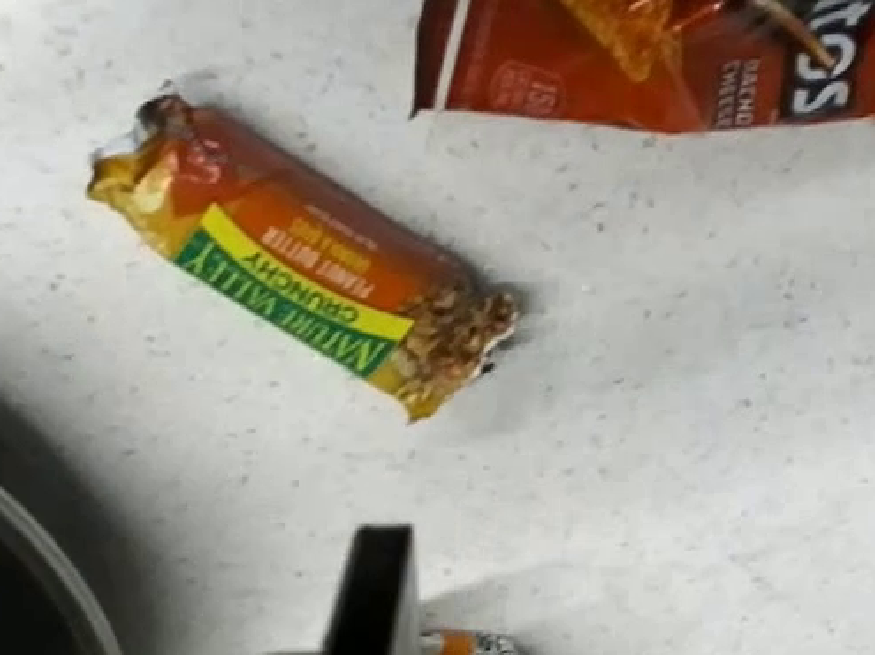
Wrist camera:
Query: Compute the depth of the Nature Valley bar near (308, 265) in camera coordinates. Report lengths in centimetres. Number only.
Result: 35.7
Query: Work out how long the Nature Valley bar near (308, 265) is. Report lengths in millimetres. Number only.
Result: 117
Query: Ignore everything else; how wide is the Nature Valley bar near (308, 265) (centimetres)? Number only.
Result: 4.3
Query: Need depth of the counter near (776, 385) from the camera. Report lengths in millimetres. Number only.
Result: 431
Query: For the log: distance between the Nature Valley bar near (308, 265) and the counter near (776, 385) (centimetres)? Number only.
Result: 16.4
